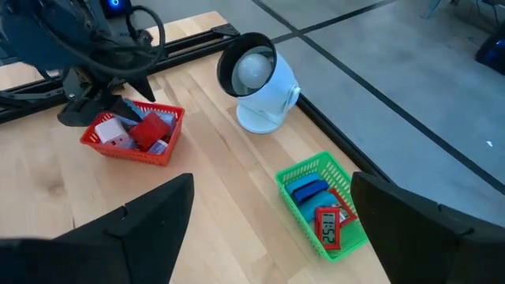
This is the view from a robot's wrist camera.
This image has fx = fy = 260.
Does the blue block at column 308, row 192 sit left of your fingertips? (yes/no)
No.
Determine whether the green basket at column 321, row 164 lies to the right or left of the gripper in image coordinates.
Right.
would the gripper's fingertips end up short of the blue block at column 308, row 192 after going 20 inches forward? (yes/no)
No.
